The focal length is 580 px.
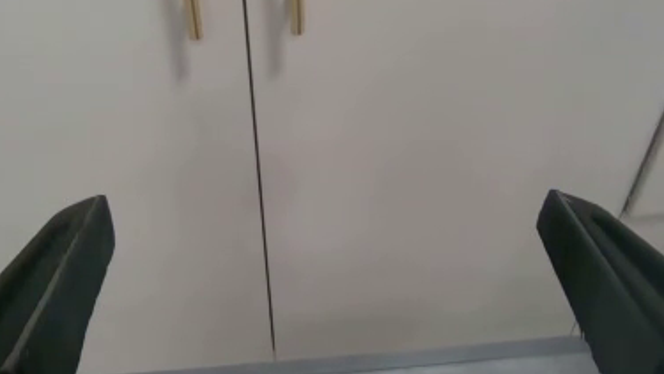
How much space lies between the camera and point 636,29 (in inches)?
20.15

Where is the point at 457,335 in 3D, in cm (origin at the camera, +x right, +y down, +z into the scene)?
(16.2, 19.5, 74.2)

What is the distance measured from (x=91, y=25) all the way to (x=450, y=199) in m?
0.376

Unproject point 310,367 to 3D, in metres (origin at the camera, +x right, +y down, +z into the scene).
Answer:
(-0.031, 0.254, 0.781)

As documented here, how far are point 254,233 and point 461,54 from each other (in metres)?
0.273

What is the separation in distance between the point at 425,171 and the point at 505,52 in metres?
0.133

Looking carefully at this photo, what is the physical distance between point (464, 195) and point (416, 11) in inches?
8.15

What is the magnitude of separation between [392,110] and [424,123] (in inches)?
1.33

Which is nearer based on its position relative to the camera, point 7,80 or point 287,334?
point 7,80

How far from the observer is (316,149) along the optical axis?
0.553m

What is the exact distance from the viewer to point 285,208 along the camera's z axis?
0.595m

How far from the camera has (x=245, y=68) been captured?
1.630ft

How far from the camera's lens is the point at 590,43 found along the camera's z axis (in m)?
0.512

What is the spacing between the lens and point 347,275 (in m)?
0.663

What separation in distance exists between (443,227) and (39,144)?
416 millimetres

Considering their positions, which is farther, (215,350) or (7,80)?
(215,350)

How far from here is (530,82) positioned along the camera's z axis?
52.9 cm

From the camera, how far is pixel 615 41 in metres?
0.515

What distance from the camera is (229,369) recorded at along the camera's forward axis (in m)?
0.760

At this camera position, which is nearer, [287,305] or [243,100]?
[243,100]

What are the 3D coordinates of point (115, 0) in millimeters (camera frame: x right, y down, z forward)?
(-172, -147, 453)
